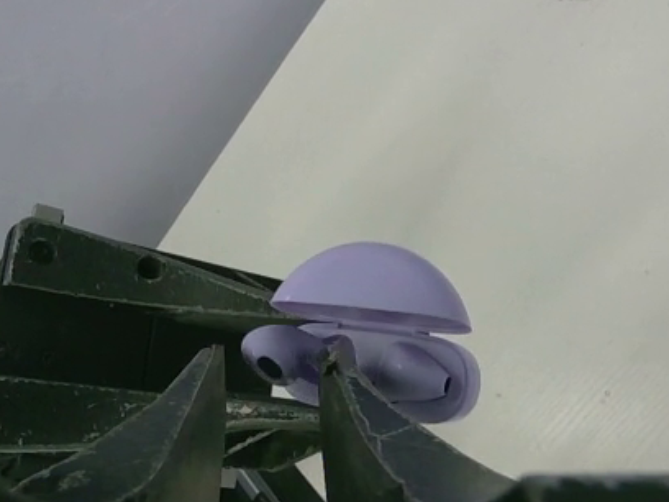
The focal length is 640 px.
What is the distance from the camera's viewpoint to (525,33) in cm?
53.7

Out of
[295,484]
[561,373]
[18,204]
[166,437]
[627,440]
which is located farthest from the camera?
[18,204]

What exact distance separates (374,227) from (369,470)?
475mm

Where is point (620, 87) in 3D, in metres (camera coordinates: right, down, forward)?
(0.201, -0.115, 0.475)

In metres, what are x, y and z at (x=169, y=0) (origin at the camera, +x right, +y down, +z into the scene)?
(-0.166, -0.251, 0.645)

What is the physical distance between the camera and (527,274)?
0.462 meters

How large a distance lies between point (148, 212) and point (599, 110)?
0.492 m

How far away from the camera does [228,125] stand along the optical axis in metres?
0.755

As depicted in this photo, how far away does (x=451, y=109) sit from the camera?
551 mm

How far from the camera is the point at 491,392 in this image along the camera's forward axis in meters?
0.445

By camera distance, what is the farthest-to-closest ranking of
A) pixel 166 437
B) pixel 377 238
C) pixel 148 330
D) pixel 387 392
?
pixel 377 238 > pixel 148 330 > pixel 387 392 > pixel 166 437

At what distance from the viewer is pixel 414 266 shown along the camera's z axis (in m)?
0.143

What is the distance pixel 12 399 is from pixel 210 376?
8.5 centimetres

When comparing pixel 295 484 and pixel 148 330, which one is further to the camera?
pixel 295 484

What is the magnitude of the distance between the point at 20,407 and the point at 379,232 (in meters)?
0.400

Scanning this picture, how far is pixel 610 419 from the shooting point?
39.9 centimetres

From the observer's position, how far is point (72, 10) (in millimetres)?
593

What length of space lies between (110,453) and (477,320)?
410 mm

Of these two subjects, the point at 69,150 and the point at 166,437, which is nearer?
the point at 166,437

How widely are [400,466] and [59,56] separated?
0.629 metres

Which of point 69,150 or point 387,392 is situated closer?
point 387,392

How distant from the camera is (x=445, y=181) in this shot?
20.79 inches

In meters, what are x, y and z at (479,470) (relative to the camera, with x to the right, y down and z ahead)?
(0.018, 0.027, 0.080)
